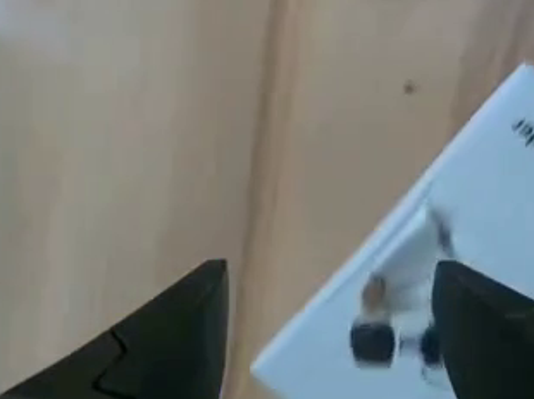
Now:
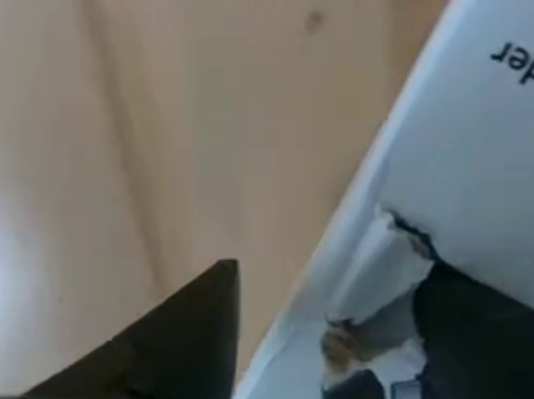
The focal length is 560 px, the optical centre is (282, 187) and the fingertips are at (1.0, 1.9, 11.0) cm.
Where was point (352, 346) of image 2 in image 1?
[383, 299]
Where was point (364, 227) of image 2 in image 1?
[413, 212]
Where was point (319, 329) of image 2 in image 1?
[363, 280]
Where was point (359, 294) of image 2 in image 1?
[396, 260]
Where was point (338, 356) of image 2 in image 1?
[372, 303]
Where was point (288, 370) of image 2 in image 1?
[330, 312]
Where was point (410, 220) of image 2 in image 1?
[440, 216]
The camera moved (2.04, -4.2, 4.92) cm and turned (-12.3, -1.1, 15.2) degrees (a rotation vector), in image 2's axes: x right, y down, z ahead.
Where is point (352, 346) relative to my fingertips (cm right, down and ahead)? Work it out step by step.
In image 1: (383, 299)
Lens distortion: small
With the camera's turn undone = (383, 299) rotated by (12.3, 1.1, -15.2) degrees = (402, 148)
Disparity in y = 148 - 346 = -198 px
Pixels from centre = 148 - 187 = -39 px
Depth = (focal length × move down - pixels from centre × move ahead) / disparity = (560 × (-4.2) - (-39) × 4.92) / (-198) = (-2352 - (-191.88)) / (-198) = -2160.12 / (-198) = 10.9 cm
Right of the camera = (x - centre x) × depth / focal length = (352 - 282) × 10.9 / 560 = 1.4 cm
Down from the camera = (y - centre y) × depth / focal length = (346 - 187) × 10.9 / 560 = 3.1 cm
Offset = (right, down, depth) - fingertips = (1.4, 3.1, 10.9) - (1.0, 1.9, 11.0) = (0.4, 1.2, -0.1) cm
Would closing now pinch that exact spot? maybe
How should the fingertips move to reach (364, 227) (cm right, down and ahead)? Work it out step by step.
In image 1: (413, 212)
Lens distortion: small
With the camera's turn undone = (413, 212) rotated by (12.3, 1.1, -15.2) degrees = (413, 54)
Disparity in y = 54 - 227 = -173 px
Pixels from centre = 54 - 187 = -133 px
Depth = (focal length × move down - pixels from centre × move ahead) / disparity = (560 × (-4.2) - (-133) × 4.92) / (-173) = (-2352 - (-654.36)) / (-173) = -1697.64 / (-173) = 9.8 cm
Right of the camera = (x - centre x) × depth / focal length = (364 - 282) × 9.8 / 560 = 1.4 cm
Down from the camera = (y - centre y) × depth / focal length = (227 - 187) × 9.8 / 560 = 0.7 cm
Offset = (right, down, depth) - fingertips = (1.4, 0.7, 9.8) - (1.0, 1.9, 11.0) = (0.4, -1.2, -1.2) cm
Would closing now pinch that exact spot? maybe
